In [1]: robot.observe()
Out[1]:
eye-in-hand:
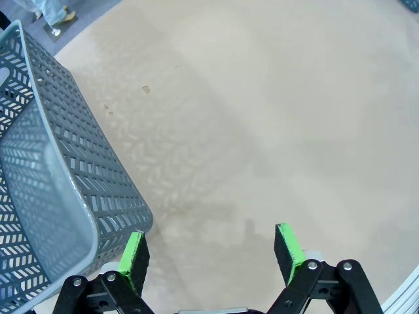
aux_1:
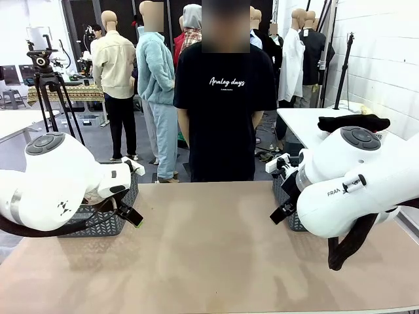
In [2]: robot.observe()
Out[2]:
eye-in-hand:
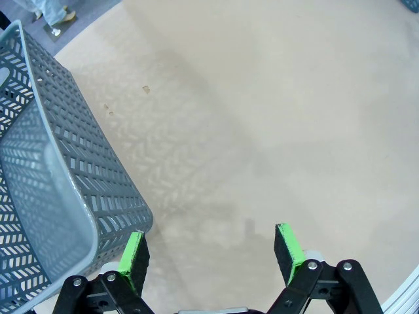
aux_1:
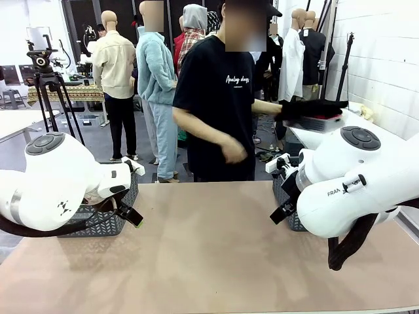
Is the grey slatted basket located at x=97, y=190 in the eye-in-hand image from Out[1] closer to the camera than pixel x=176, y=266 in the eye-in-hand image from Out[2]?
Yes
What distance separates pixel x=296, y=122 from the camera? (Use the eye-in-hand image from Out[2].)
249 mm
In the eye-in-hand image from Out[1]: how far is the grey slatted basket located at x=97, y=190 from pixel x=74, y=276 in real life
94 mm
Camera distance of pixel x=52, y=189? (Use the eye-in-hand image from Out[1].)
273 mm
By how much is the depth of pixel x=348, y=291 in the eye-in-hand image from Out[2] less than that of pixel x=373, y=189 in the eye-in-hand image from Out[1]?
151 mm
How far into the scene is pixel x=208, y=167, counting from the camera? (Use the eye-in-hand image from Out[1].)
254 mm
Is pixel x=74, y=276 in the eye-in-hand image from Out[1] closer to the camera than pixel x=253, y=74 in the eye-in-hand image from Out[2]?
Yes
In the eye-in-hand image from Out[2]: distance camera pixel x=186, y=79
275 mm
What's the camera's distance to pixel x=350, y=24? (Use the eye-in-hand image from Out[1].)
260 mm
